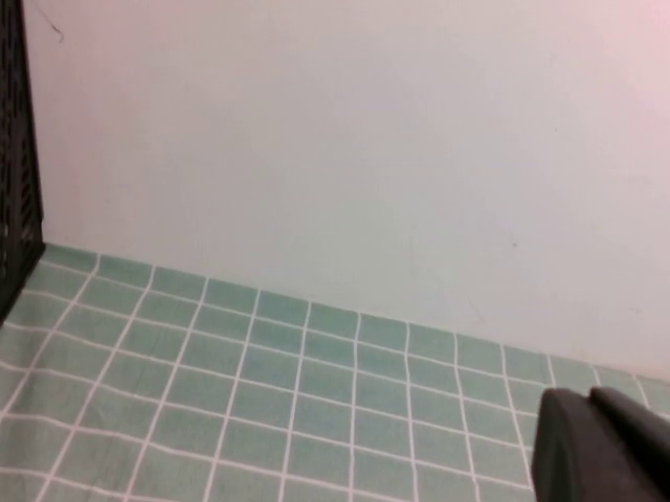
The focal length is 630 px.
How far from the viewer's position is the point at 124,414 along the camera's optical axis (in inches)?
17.75

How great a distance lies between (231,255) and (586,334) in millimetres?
352

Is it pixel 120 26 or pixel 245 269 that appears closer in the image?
pixel 120 26

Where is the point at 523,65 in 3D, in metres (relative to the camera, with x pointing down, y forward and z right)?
(-0.142, 0.467, 0.144)

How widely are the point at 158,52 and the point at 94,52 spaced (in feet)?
0.157

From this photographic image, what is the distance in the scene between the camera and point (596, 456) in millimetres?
88

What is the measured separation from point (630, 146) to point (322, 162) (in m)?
0.244

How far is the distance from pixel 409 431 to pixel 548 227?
8.34 inches

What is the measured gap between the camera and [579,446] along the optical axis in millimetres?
91

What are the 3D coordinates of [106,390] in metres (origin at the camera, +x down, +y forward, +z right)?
(0.096, 0.463, -0.160)

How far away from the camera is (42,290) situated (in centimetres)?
52.9

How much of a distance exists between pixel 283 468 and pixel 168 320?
6.56 inches

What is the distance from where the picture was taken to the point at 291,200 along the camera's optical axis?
0.541 m

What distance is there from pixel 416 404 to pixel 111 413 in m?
0.244

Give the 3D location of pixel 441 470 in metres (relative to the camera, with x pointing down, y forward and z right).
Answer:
(0.162, 0.486, 0.087)

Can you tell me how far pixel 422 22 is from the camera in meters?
0.450

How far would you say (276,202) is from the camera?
1.782 feet

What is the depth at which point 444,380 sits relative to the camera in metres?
0.568

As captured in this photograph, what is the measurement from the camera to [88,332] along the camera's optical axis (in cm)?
50.4
